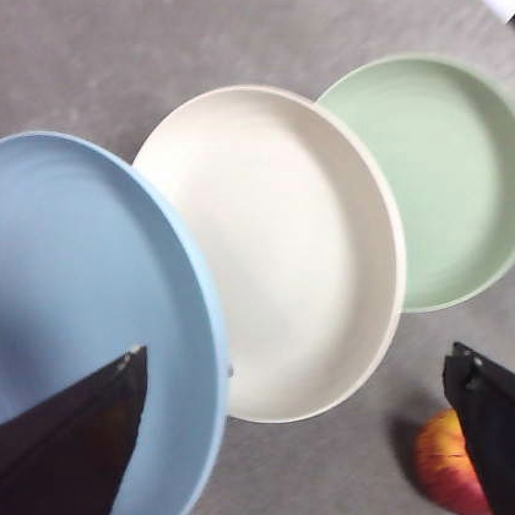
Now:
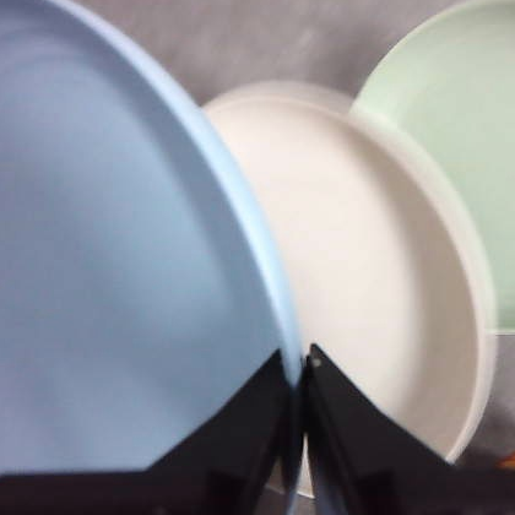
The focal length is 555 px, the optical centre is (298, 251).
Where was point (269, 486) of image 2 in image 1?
on the gripper
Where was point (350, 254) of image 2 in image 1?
[291, 219]
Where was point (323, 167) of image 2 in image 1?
[272, 151]
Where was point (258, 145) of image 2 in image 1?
[222, 136]
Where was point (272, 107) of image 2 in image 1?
[236, 104]
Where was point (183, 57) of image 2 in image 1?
[152, 100]
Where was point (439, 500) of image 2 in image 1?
on the gripper
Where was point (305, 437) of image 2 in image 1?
on the gripper
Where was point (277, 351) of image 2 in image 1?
on the gripper
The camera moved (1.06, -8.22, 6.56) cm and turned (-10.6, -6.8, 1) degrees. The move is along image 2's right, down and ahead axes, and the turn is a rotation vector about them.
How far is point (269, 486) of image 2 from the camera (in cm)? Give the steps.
Same point in image 1: it moves with the camera, so can't triangulate
Depth ~ 9.5 cm
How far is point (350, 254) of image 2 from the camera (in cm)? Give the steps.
Same point in image 1: (291, 219)
Lens distortion: small
Corrected for the turn = (291, 219) rotated by (10.6, 6.8, -1) degrees = (357, 113)
Shift in y = 113 - 254 = -141 px
Pixels from centre = 113 - 251 = -138 px
Depth = (focal length * move down - pixels from centre * move ahead) / shift = (555 * (-8.22) - (-138) * 6.56) / (-141) = (-4562.1 - (-905.28)) / (-141) = -3656.82 / (-141) = 25.9 cm
